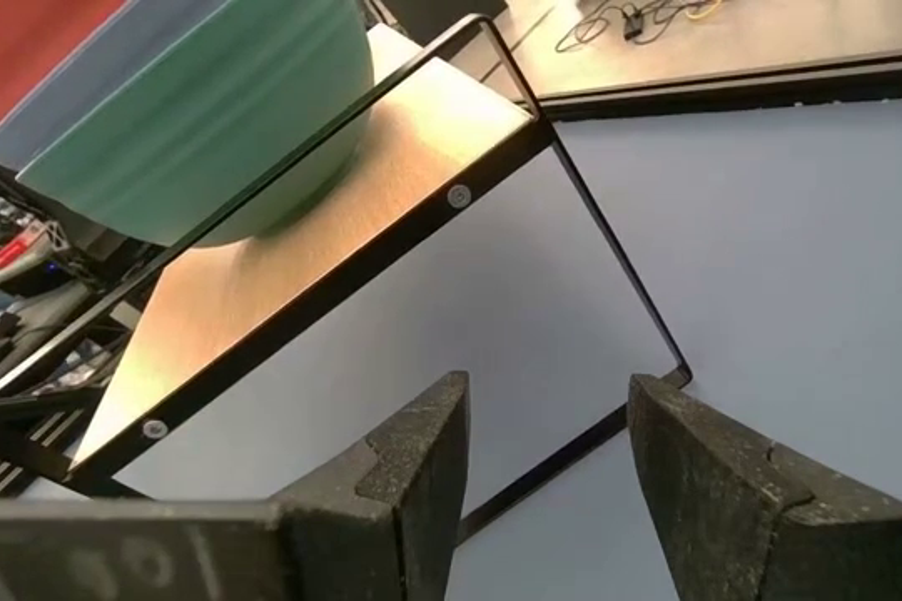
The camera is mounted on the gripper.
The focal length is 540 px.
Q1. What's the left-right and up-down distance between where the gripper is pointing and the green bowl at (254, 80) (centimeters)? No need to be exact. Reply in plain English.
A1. That's 10 cm left and 6 cm up.

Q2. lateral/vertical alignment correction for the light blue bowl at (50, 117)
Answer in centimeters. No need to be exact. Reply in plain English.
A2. Shift 15 cm left and 5 cm up.

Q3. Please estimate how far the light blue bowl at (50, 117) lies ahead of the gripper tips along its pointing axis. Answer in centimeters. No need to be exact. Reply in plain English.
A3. About 8 cm, forward only.

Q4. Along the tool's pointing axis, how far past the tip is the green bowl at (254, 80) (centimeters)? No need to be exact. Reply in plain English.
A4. Still 10 cm.

